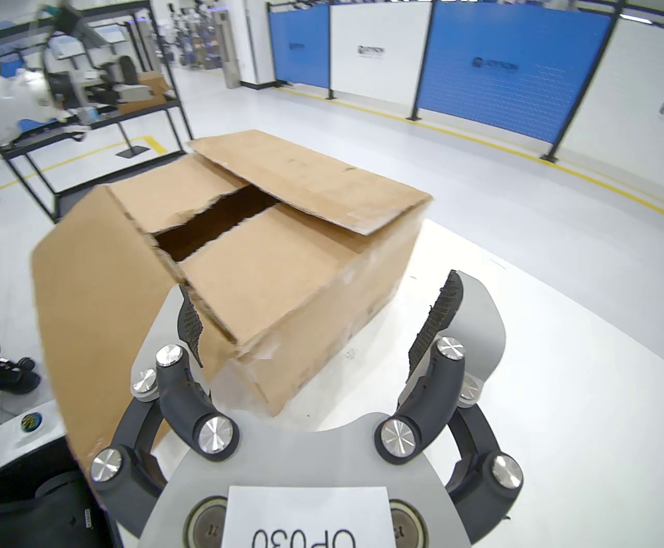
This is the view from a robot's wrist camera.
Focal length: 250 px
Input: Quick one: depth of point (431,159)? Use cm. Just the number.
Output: 207
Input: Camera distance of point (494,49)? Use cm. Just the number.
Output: 194
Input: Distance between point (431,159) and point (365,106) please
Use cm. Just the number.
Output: 162
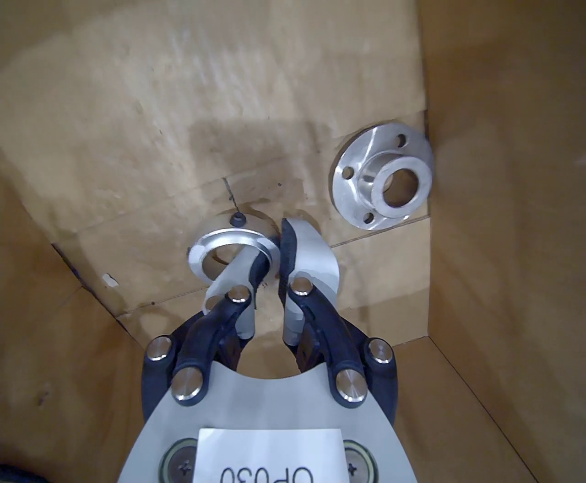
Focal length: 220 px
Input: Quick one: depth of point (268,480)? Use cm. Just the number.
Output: 10
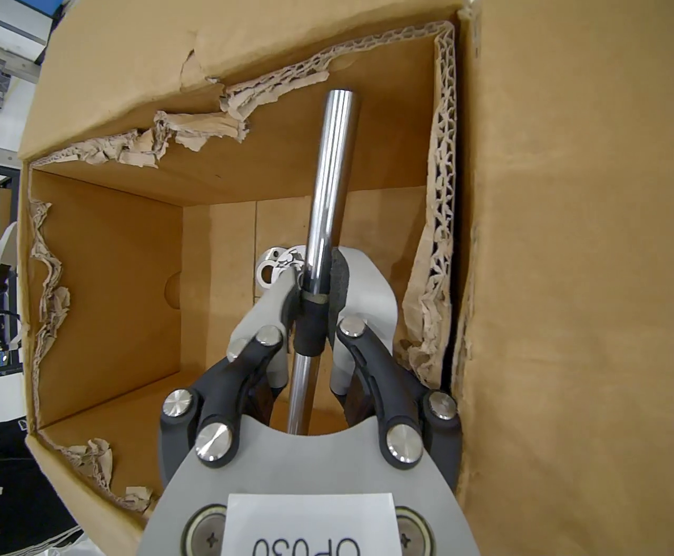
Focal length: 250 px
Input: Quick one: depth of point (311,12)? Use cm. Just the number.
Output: 9
